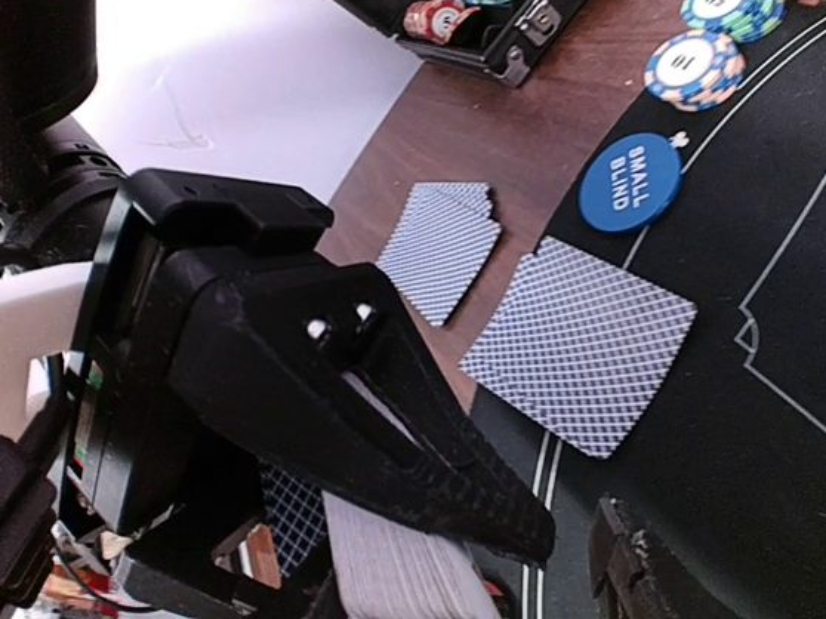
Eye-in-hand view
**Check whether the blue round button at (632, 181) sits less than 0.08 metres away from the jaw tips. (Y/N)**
N

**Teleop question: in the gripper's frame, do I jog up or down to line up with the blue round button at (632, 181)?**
up

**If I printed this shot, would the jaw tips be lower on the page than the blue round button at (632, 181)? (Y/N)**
Y

